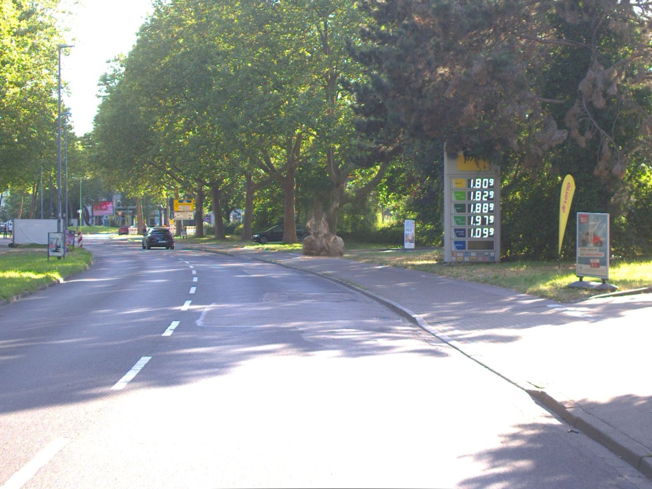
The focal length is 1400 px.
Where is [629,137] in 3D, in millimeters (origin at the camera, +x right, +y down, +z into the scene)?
(8118, -2835, 37292)

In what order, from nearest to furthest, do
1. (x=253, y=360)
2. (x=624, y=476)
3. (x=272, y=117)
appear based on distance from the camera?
(x=624, y=476)
(x=253, y=360)
(x=272, y=117)

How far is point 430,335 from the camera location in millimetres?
19847

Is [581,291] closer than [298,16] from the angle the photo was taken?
Yes

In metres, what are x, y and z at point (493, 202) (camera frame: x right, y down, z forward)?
(5.29, -1.32, 44.17)

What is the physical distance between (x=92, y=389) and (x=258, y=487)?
4881 millimetres

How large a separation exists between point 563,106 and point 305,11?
123 ft

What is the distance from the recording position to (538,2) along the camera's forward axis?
121ft

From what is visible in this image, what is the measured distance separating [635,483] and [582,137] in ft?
98.9

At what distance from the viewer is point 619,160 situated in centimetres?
3754

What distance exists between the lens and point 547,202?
43.8 meters

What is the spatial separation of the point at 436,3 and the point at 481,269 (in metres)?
7.39

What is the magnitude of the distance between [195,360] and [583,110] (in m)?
22.6

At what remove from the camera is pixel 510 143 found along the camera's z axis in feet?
141

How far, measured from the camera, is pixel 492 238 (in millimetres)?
44111

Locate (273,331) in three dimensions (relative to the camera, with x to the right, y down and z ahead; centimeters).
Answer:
(-74, 122, 1971)

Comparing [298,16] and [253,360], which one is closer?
[253,360]

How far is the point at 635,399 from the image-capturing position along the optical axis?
11.7m

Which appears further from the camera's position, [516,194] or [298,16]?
[298,16]

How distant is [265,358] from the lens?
51.4ft

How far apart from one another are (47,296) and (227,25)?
5107cm

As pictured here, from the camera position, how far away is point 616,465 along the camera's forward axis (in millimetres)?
8951

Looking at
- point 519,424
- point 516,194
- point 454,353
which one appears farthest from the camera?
point 516,194
